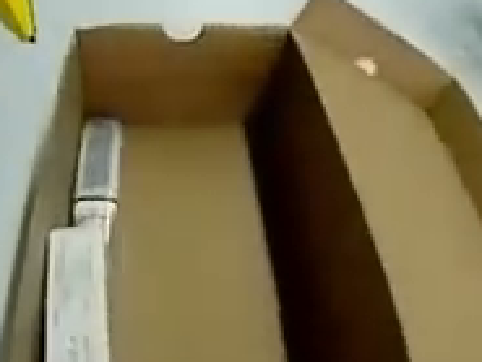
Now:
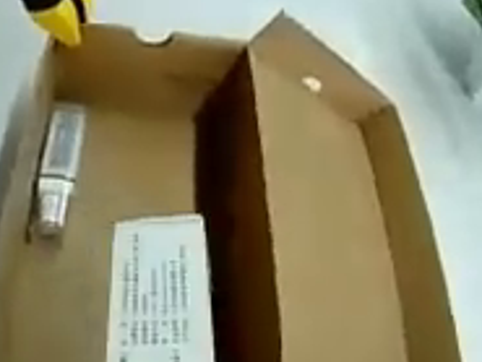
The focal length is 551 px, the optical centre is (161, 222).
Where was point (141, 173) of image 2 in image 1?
[193, 186]
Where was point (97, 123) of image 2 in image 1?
[135, 137]
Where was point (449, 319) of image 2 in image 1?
out of view
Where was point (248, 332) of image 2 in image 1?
[356, 343]
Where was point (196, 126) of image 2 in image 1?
[247, 130]
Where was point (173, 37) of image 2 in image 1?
[205, 31]
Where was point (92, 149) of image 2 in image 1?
[132, 166]
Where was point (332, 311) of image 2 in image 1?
[449, 303]
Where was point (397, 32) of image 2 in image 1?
[435, 18]
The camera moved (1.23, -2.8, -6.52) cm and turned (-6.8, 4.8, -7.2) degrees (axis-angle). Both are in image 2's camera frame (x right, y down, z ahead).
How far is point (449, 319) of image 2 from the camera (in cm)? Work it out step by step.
Match in image 1: out of view, so can't triangulate
Depth by eye ≈ 35.1 cm
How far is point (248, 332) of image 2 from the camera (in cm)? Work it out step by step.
Match in image 1: (356, 343)
Lens distortion: too large to triangulate
Depth by eye ≈ 31.6 cm
